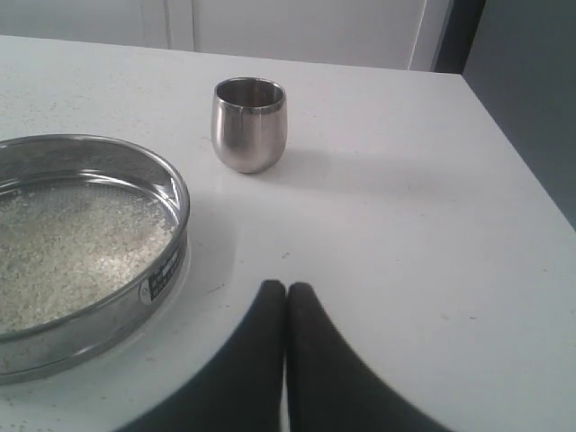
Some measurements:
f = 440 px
Does the left half of the photo contain more or less of the sieve than the right half?
Answer: more
Is more or less of the sieve found on the photo's left half than on its right half?
Answer: more
